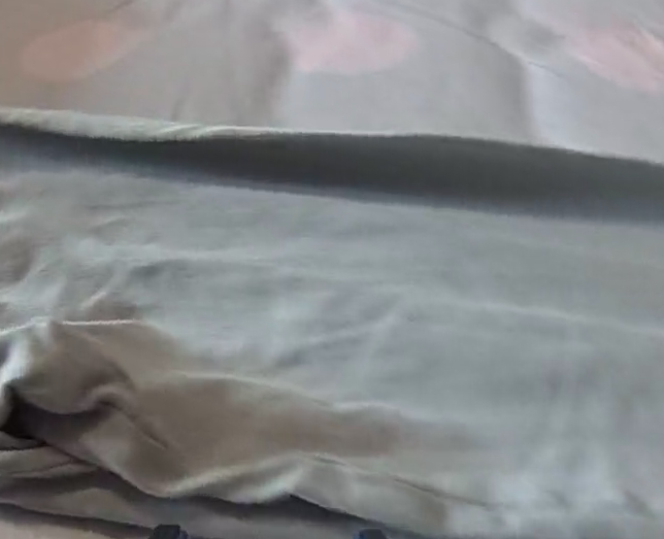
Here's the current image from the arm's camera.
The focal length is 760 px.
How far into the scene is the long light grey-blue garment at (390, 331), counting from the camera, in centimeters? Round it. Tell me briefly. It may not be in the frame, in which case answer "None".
Estimated at 25cm.
